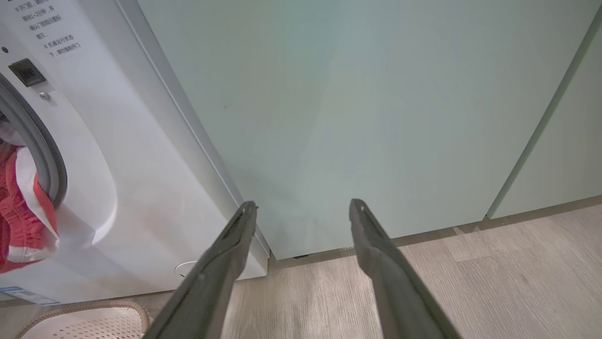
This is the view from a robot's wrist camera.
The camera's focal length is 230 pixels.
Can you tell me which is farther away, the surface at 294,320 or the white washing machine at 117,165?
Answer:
the surface at 294,320
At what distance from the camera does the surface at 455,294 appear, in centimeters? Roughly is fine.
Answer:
around 44 centimeters
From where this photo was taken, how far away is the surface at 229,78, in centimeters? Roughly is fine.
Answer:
around 21 centimeters
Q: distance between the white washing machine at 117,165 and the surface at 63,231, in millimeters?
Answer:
around 237 millimeters
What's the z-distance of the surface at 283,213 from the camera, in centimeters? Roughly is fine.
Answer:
around 36 centimeters
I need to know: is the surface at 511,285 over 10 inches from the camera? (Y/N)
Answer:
Y
